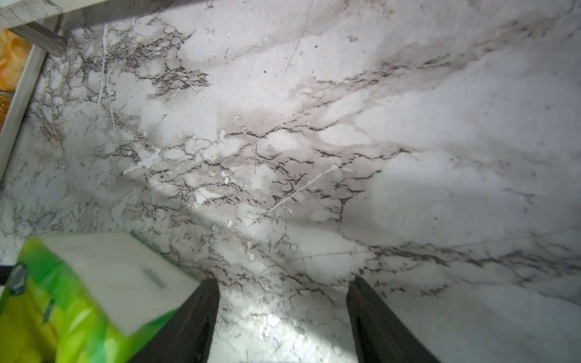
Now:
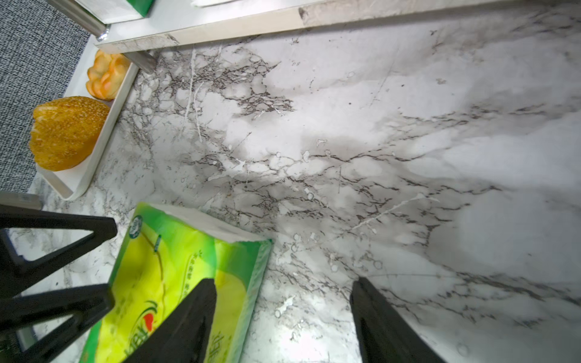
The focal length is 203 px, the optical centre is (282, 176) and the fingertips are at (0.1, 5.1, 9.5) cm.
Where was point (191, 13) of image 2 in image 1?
out of view
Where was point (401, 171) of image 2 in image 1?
[315, 142]
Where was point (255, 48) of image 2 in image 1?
[169, 17]
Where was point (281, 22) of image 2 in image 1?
out of view
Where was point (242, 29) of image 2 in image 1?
out of view
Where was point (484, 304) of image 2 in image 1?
[394, 277]
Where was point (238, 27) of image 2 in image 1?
out of view
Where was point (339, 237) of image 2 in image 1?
[256, 222]
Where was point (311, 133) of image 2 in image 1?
[226, 109]
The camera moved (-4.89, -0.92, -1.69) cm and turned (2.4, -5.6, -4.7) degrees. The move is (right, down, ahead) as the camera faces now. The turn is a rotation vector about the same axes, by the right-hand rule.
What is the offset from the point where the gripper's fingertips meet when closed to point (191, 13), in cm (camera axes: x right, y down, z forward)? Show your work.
In image 1: out of view, so can't triangulate
Depth ≈ 18.0 cm
Right of the camera ≈ -8.1 cm
Down from the camera ≈ -13.5 cm
From the fingertips = (right, down, depth) − fingertips = (-8.1, -13.5, 18.0) − (0.1, 5.1, 9.5) = (-8.2, -18.6, 8.5) cm
Would closing now pinch that exact spot? no
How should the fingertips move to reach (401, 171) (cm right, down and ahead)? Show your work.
In image 1: (315, 142)
Lens distortion: small
Corrected for the turn = (315, 142) rotated by (-2.4, 5.6, 4.7) degrees = (338, 154)
Disparity in x = 338 − 401 = -63 px
Pixels from centre = 338 − 282 = 56 px
Depth = (focal length × move right − pixels from centre × move ahead) / disparity = (203 × (-4.89) − 56 × (-1.69)) / (-63) = (-992.67 − (-94.64)) / (-63) = -898.03 / (-63) = 14.3 cm
Right of the camera = (x − centre x) × depth / focal length = (401 − 282) × 14.3 / 203 = 8.4 cm
Down from the camera = (y − centre y) × depth / focal length = (171 − 176) × 14.3 / 203 = -0.4 cm
From the fingertips = (right, down, depth) − fingertips = (8.4, -0.4, 14.3) − (0.1, 5.1, 9.5) = (8.3, -5.5, 4.8) cm
Would closing now pinch that exact spot? no
